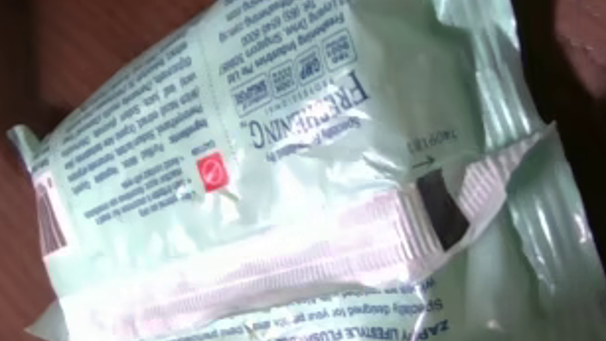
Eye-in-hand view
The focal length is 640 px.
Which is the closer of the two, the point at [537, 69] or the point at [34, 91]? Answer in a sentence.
Looking at the point at [537, 69] and the point at [34, 91], what sits nearer the lens is the point at [537, 69].
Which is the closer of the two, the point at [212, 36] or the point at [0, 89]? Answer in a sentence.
Looking at the point at [212, 36] and the point at [0, 89], what sits nearer the lens is the point at [212, 36].
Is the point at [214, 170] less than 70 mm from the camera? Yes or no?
No.
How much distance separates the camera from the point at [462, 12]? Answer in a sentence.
From where the picture was taken, the point at [462, 12] is about 81 mm away.
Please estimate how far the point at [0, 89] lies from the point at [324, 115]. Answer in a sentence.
The point at [0, 89] and the point at [324, 115] sit about 118 mm from each other.
